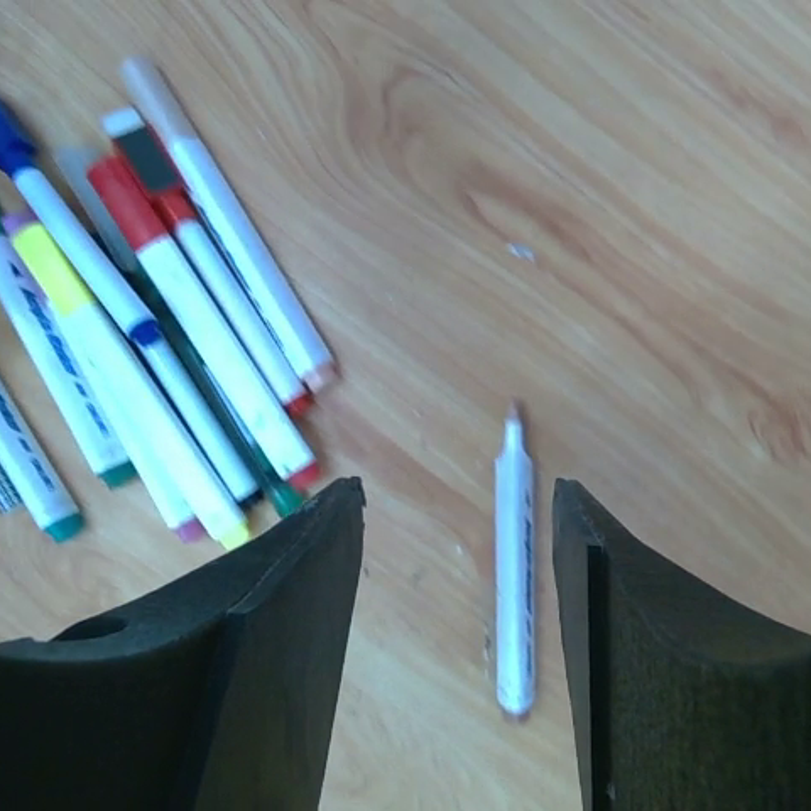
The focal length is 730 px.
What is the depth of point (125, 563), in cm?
25.5
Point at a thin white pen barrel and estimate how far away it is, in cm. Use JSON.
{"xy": [514, 566], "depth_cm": 24.9}
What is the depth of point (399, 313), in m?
0.25
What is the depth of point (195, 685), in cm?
6.6
